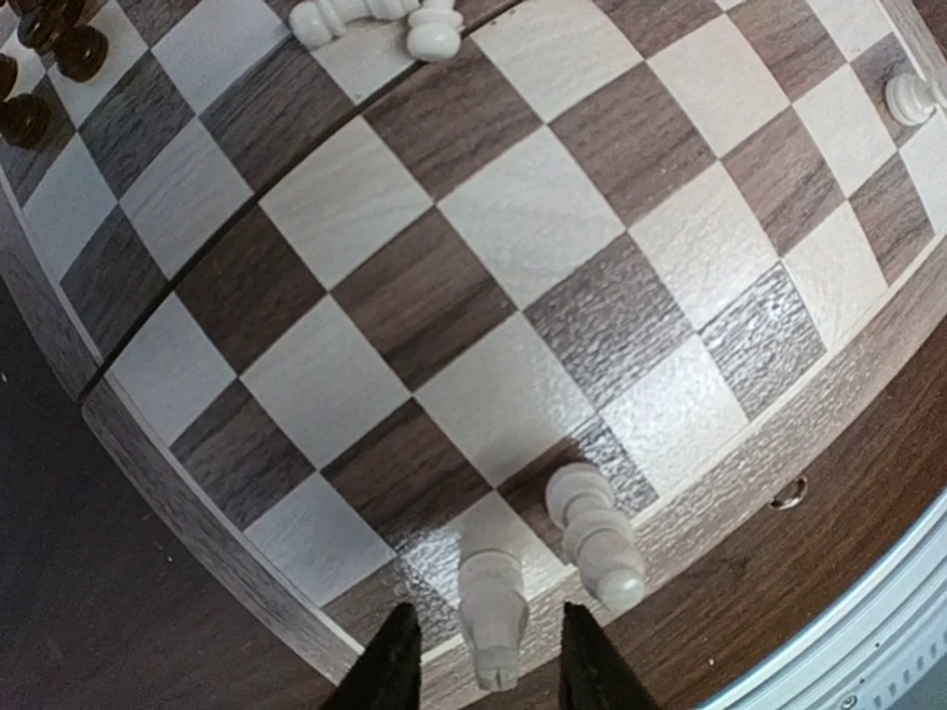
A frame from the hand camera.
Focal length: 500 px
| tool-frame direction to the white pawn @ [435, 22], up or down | up |
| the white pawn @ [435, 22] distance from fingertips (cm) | 12.6 |
